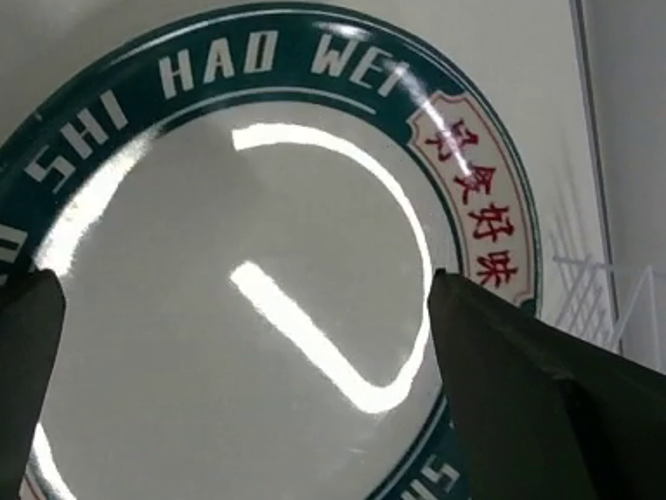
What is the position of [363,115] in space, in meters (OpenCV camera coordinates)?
(0.009, -0.040, 0.203)

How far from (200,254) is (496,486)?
0.315 ft

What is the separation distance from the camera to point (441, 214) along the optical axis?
9.48 inches

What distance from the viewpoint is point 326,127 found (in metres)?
0.20

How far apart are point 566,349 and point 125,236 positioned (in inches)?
3.93

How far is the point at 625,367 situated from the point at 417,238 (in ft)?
0.52

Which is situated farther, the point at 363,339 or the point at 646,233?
the point at 646,233

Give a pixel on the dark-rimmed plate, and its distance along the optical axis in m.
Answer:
(229,358), 0.200 m

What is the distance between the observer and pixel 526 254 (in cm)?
25.0

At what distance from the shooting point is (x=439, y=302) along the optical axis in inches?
5.68

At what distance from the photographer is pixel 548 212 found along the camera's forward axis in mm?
386

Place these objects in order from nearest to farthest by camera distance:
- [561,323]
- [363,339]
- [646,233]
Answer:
[363,339] < [561,323] < [646,233]

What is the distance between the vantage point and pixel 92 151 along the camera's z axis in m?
0.14

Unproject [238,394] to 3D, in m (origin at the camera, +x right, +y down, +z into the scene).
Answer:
(-0.029, 0.044, 0.208)

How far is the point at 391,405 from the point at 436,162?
9.7 cm

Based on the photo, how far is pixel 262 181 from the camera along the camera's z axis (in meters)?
0.19

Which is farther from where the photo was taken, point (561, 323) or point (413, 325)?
point (561, 323)

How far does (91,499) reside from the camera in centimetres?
17.2
